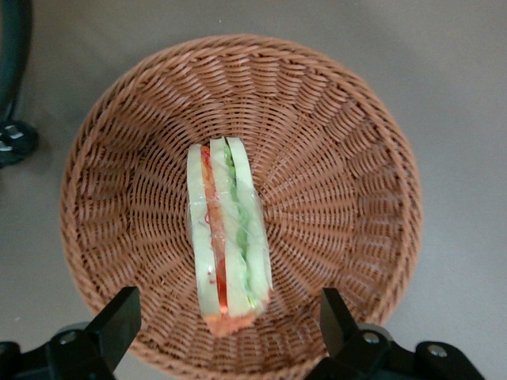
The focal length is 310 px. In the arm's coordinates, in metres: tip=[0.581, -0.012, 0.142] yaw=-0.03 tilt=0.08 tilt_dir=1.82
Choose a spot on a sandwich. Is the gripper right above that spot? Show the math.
Sandwich: at (226, 250)
Going straight down, the gripper lands at: (236, 278)
Gap right in the picture ~ -0.007 m
Gap up in the picture ~ 0.014 m
Picture right, in the arm's axes = (cos(yaw), sin(yaw)) = (cos(-0.03), sin(-0.03)) = (1.000, -0.030)
Picture up, in the arm's axes = (-sin(yaw), cos(yaw)) = (0.030, 1.000)
Move = gap right * picture right + gap up * picture up = -0.007 * (1.000, -0.030) + 0.014 * (0.030, 1.000) = (-0.007, 0.014) m
Goal = tip + move = (0.581, -0.012) + (-0.007, 0.014) = (0.574, 0.002) m
Distance to move = sqrt((-0.007)**2 + 0.014**2) = 0.016 m
Lined up (within 0.02 m)? 0.016 < 0.02, so yes
